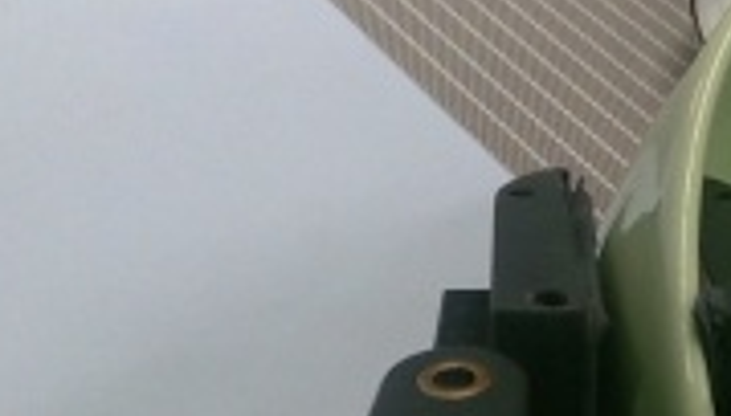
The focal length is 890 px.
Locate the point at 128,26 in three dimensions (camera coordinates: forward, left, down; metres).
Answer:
(0.347, 0.082, -0.065)

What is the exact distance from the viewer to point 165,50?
1.112ft

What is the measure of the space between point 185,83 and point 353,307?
11.2 centimetres

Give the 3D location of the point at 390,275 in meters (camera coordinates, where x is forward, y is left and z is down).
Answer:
(0.270, -0.008, 0.020)

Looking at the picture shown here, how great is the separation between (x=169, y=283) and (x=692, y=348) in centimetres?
21.6

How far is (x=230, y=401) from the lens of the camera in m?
0.242

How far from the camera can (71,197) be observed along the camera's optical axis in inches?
11.44

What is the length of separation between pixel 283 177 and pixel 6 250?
8.0 centimetres

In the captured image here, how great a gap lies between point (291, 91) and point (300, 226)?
64 millimetres

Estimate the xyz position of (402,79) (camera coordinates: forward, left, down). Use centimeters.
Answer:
(33.2, -1.5, -4.7)

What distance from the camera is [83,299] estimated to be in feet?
0.868

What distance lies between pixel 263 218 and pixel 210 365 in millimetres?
54

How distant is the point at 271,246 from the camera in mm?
278

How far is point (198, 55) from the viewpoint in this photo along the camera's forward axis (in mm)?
338

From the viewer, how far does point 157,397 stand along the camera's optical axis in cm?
24.3

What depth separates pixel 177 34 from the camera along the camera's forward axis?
0.346m

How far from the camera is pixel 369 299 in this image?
264mm

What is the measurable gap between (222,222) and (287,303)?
3.8cm
